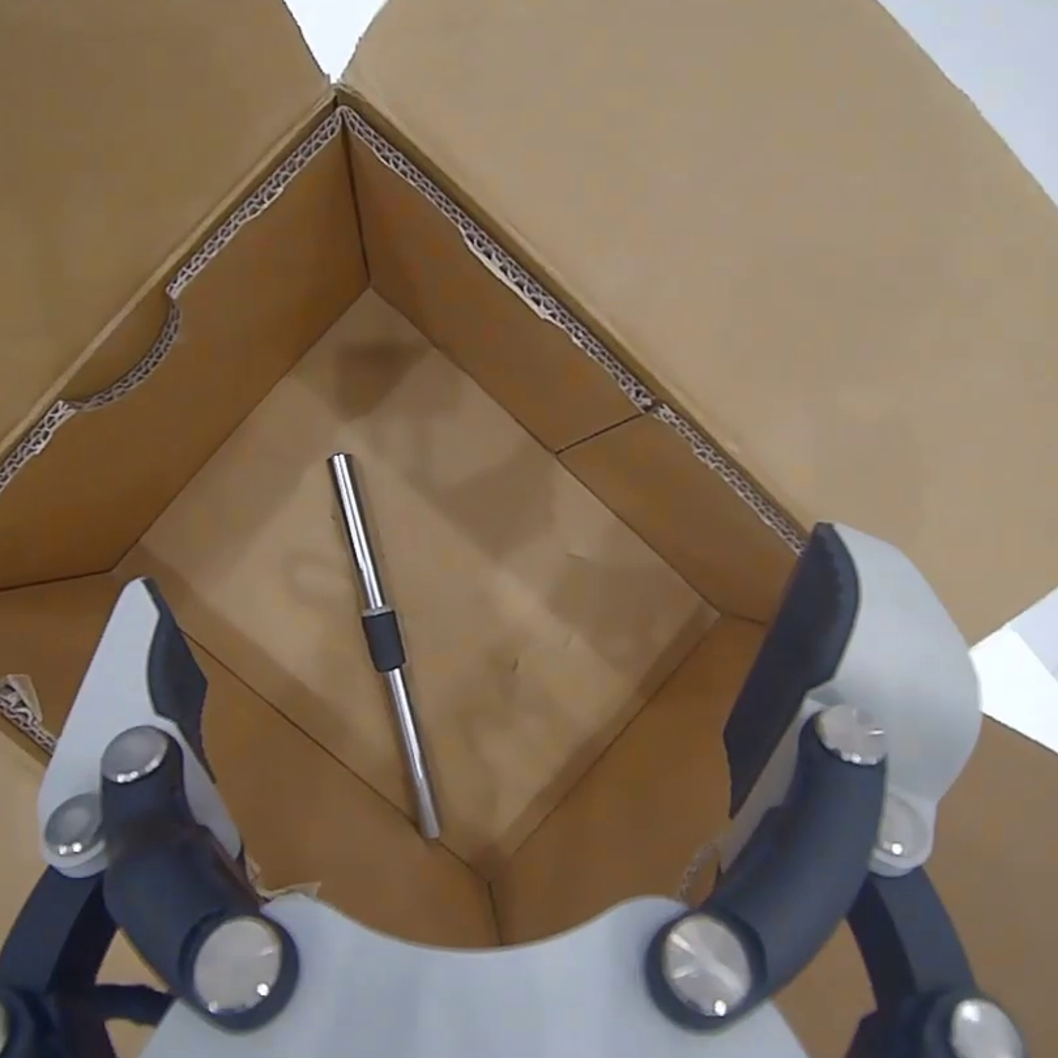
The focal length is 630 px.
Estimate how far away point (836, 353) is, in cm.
20.6
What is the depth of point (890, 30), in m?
0.175
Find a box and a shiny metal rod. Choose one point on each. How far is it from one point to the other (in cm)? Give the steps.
Box: at (641, 260), depth ≈ 20.8 cm
Shiny metal rod: at (380, 623), depth ≈ 34.9 cm
Difference in the image plane ≈ 18.5 cm
Depth difference = 34.9 - 20.8 = 14.1 cm
Distance = sqrt(difference in the image plane^2 + depth difference^2) = sqrt(18.5^2 + 14.1^2) = 23.3 cm
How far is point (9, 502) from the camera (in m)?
0.214
